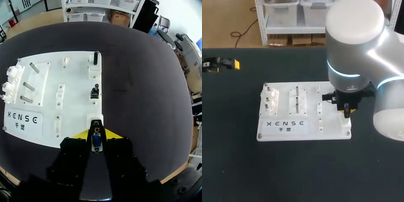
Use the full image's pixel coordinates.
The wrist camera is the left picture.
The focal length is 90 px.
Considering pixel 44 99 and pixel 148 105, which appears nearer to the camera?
pixel 44 99

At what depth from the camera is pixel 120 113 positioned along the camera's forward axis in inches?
8.12

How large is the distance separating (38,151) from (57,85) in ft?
0.570

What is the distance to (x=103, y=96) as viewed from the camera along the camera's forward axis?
20.9cm

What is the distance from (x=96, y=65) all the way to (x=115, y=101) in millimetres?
95

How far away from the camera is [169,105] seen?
0.237 m

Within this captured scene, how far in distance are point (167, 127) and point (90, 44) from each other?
36.5 centimetres

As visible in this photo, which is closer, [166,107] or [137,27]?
[166,107]

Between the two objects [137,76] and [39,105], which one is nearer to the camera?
[39,105]

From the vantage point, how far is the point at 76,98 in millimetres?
192

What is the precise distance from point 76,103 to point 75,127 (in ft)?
0.171

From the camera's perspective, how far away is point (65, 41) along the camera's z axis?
0.235m

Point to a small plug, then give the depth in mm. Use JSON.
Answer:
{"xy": [95, 141], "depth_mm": 100}

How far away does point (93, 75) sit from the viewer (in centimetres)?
20.4

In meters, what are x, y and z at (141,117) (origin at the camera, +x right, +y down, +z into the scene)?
(0.105, 0.044, 0.212)

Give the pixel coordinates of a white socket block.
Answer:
(90, 117)

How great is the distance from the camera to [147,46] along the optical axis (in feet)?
0.943

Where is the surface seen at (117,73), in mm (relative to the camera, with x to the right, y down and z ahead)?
(45, -74, 230)

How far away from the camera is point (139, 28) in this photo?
41.21 inches
